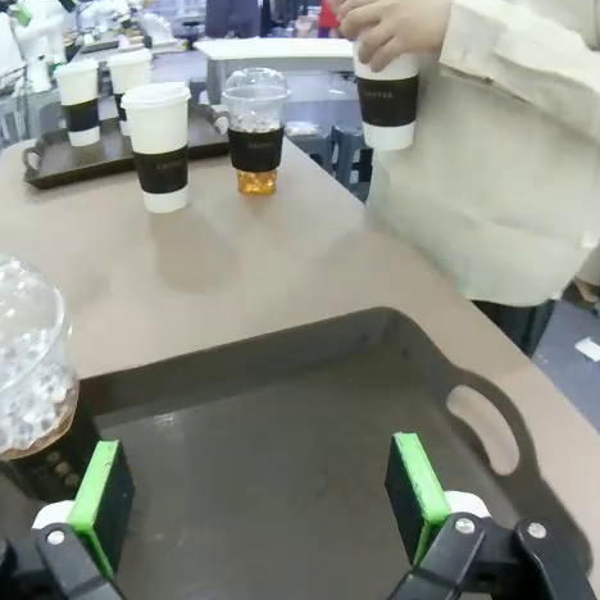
### 10 centimetres of clearance, enough for the iced cup at (254, 96)? Write 1 for yes and 0 for no.
1

### Compare the depth of the iced cup at (254, 96) and the white cup at (75, 77); which is closer to the camera?
the iced cup

